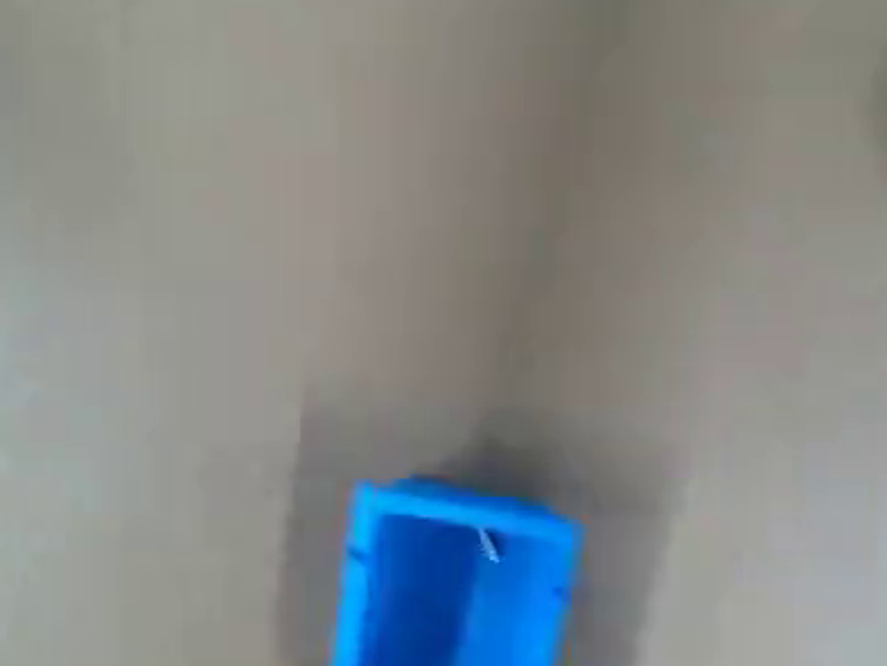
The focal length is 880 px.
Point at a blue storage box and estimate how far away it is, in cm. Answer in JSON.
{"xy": [459, 576], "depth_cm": 52.5}
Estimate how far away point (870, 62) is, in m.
0.47
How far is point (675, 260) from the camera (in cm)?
49.3
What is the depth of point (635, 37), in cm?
47.2
